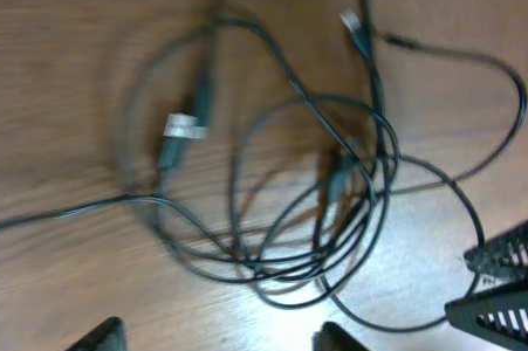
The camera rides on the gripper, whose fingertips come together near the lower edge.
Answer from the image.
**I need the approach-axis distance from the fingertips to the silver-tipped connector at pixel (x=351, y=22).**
20.5 cm.

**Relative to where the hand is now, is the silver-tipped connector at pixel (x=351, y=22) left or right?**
Right.

